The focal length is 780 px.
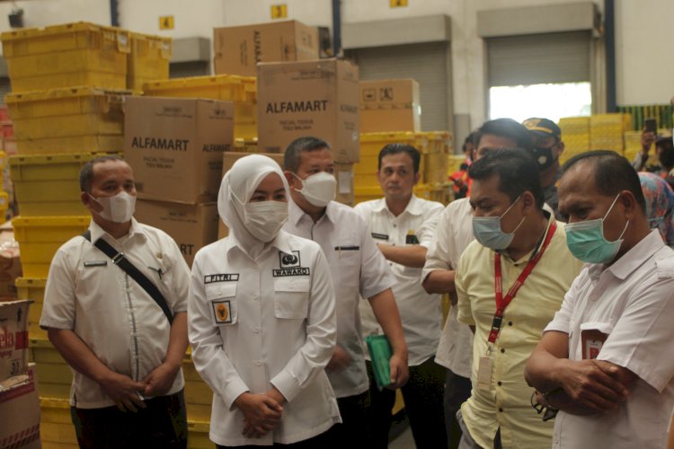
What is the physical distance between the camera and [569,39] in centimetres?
1082

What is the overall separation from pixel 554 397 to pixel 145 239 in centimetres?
190

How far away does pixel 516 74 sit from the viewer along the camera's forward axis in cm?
1119

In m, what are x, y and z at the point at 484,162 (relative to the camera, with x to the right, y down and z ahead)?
(0.46, -0.19, 2.43)

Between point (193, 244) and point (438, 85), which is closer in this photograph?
point (193, 244)

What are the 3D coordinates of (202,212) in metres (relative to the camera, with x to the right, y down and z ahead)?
(-0.69, -0.06, 3.98)

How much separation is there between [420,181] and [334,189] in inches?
106

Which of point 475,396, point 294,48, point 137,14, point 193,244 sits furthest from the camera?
point 137,14

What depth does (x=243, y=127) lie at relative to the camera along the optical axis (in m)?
4.59

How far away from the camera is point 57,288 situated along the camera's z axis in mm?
3049

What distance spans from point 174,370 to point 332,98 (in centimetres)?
161

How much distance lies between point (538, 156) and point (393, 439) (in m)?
2.39

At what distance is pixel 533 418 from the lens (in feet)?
7.45

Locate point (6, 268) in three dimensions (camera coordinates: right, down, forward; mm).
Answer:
(-2048, 276, 4840)

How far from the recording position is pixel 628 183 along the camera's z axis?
1839 millimetres

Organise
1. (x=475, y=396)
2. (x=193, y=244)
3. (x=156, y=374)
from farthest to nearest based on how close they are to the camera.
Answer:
(x=193, y=244), (x=156, y=374), (x=475, y=396)

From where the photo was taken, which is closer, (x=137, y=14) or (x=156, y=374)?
(x=156, y=374)

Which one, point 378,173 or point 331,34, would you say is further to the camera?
point 331,34

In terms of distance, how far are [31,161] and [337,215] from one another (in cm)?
203

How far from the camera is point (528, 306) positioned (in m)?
2.32

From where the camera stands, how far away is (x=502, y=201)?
239cm

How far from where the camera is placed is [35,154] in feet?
14.3

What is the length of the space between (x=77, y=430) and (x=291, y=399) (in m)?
1.21
